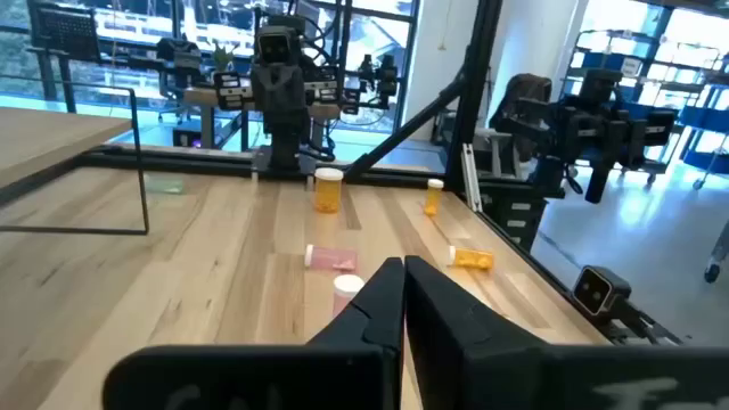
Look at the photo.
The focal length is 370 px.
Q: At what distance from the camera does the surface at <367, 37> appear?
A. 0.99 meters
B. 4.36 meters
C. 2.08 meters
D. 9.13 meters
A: B
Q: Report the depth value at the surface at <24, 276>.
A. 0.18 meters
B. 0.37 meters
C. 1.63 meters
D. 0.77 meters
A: B
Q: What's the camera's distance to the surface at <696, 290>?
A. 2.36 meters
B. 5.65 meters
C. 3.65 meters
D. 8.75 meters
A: A
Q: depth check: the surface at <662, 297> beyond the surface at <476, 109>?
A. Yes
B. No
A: A
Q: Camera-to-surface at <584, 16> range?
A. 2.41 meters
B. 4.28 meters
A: B
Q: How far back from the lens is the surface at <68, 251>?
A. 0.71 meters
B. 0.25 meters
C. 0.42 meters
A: C
